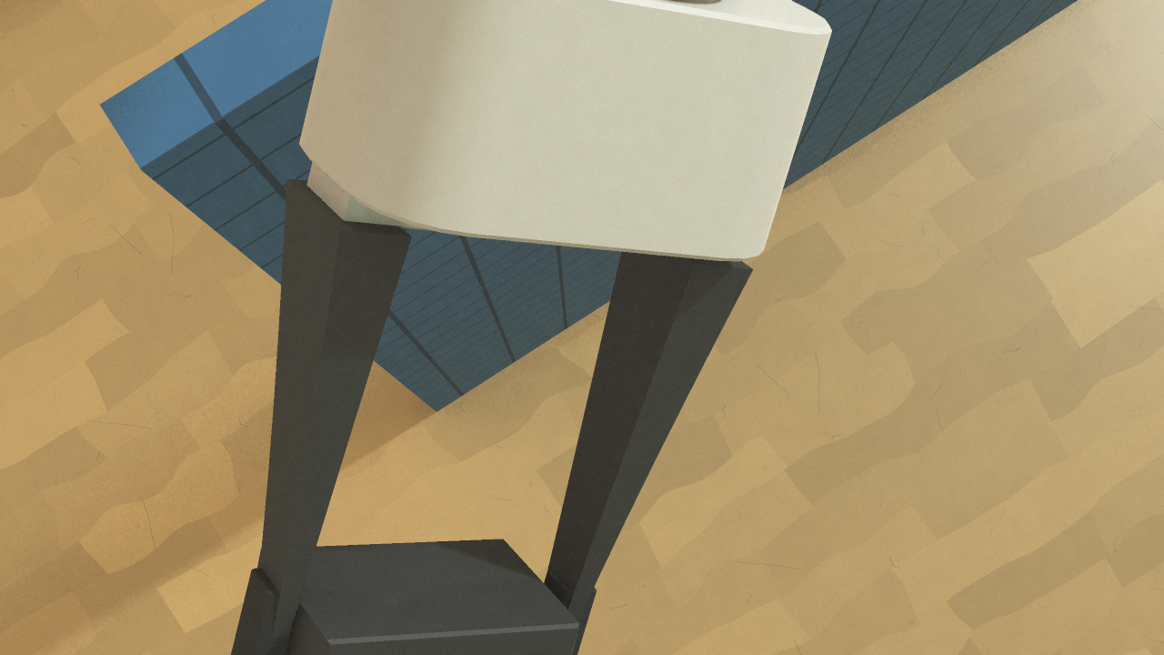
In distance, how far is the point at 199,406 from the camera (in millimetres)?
1604

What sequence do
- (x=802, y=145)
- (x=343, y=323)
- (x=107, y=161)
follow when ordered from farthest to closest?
1. (x=107, y=161)
2. (x=802, y=145)
3. (x=343, y=323)

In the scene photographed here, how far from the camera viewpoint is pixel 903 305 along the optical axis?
161.0 cm

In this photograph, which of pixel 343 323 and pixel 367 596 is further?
pixel 367 596

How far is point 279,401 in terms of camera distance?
1.469ft

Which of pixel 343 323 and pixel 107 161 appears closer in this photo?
pixel 343 323

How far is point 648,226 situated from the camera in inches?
16.89

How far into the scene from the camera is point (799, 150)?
56.39 inches

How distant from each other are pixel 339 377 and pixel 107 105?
0.146m

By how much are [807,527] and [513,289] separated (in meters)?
0.474

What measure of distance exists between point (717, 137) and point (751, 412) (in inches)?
46.58

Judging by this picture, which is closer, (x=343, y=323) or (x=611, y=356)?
(x=343, y=323)

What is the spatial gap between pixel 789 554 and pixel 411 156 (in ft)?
4.004

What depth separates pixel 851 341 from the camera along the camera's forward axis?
160.8 centimetres

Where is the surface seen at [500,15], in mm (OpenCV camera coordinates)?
(-15, -58, 394)

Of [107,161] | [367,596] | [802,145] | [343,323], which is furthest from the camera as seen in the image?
[107,161]

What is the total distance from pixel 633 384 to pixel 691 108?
7.8 centimetres

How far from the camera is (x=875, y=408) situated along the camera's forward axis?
5.258 ft

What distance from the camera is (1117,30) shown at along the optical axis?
1.630 meters

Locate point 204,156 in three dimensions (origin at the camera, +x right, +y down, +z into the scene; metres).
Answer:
(-0.099, -0.045, 0.561)

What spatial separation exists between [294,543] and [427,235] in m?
0.435

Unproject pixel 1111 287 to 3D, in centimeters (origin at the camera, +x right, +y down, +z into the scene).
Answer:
(40.0, -3.0, 161.1)

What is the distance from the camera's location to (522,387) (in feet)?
5.265
